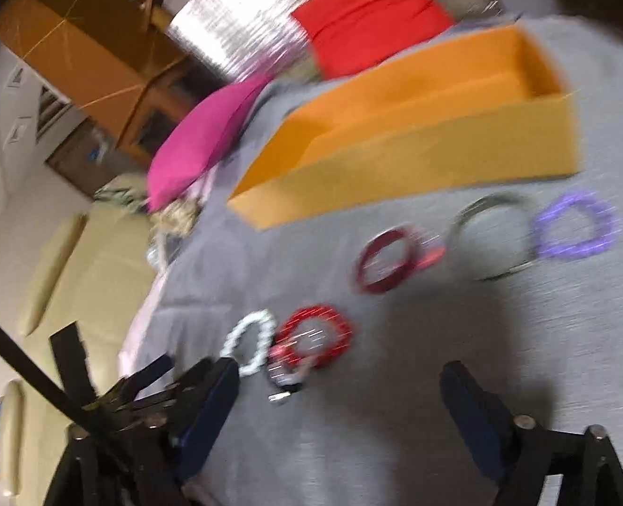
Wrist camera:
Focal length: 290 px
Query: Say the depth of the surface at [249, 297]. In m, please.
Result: approx. 0.323 m
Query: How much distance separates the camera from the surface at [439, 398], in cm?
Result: approx. 13.0 cm
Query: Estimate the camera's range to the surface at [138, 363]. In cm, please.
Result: approx. 51.6 cm
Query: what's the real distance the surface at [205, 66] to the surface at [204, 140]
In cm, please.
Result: approx. 64.5 cm
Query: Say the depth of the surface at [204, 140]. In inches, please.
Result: approx. 22.9 in
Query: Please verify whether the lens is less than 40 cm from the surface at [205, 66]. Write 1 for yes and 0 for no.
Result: 0
